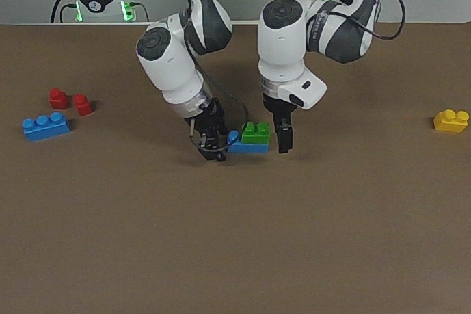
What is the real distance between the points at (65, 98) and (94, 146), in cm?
15.6
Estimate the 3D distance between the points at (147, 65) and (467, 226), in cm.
75.0
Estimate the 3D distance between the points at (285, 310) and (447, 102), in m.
0.670
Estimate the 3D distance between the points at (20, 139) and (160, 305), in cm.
51.4
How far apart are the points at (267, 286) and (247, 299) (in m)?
0.047
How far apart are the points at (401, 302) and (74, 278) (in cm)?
63.6
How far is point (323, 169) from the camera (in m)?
0.972
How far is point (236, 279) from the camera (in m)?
0.831
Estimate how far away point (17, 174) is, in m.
0.950
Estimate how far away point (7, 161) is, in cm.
96.8
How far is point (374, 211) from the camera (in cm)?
91.8
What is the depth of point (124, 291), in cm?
81.4
